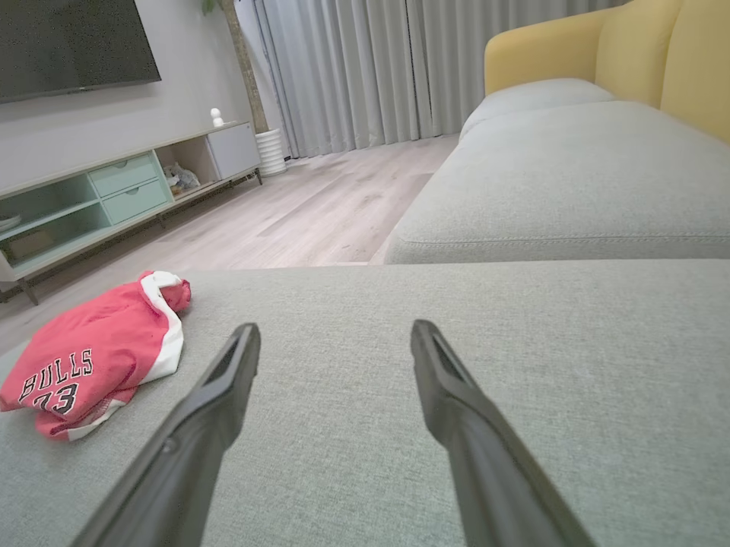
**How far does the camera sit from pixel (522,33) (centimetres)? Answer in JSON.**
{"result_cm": 234.7}

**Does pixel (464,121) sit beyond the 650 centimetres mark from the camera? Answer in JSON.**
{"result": false}

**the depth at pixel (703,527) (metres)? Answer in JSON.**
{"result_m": 0.139}

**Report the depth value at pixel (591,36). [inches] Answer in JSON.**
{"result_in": 85.0}

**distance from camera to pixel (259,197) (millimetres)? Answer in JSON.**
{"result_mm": 2661}

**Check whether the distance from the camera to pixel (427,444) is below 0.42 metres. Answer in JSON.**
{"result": true}

